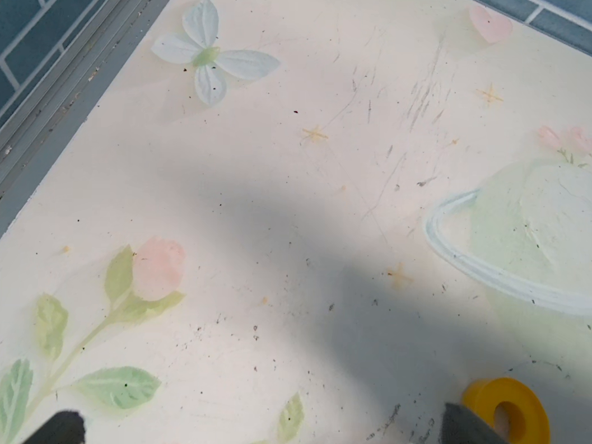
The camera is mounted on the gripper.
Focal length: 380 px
the yellow sealing tape roll forward offset from fingertips along the tool axis (m): 0.123
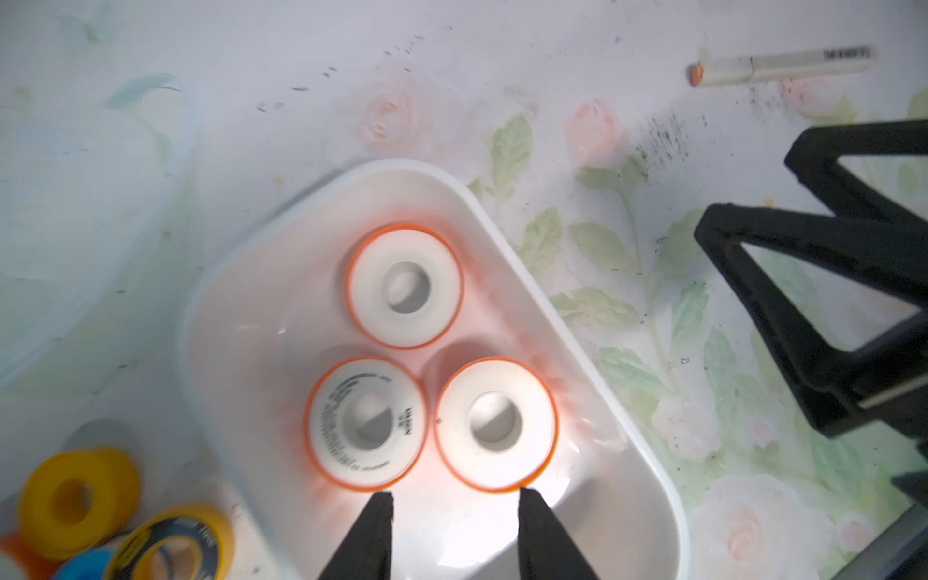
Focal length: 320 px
the black-labelled yellow roll located at (191, 530) forward offset from fingertips along the tool axis (m): 0.049
